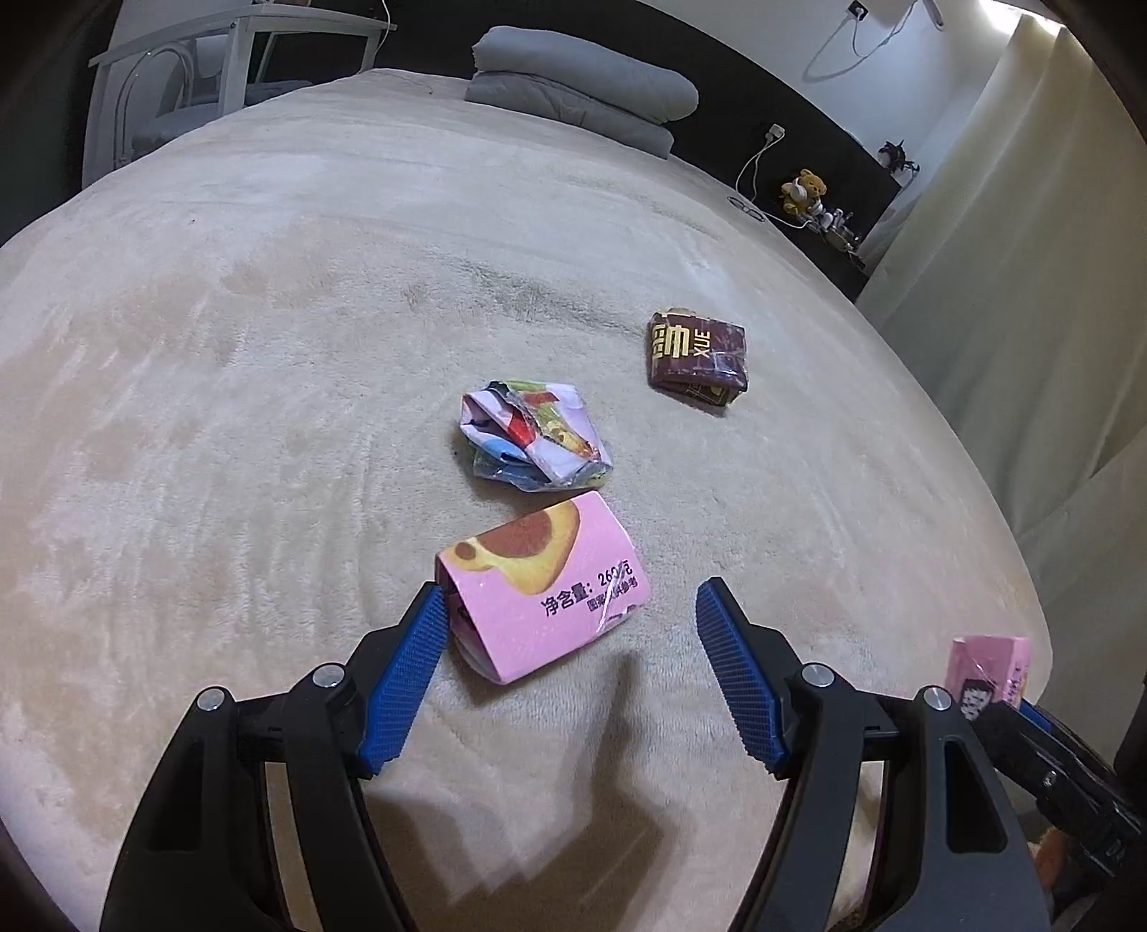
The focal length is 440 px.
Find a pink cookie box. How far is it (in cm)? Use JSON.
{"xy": [543, 583], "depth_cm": 12.0}
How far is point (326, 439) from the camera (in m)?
0.144
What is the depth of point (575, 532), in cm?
13.1
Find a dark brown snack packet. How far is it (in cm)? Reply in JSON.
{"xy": [695, 354], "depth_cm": 23.7}
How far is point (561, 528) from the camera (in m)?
0.130
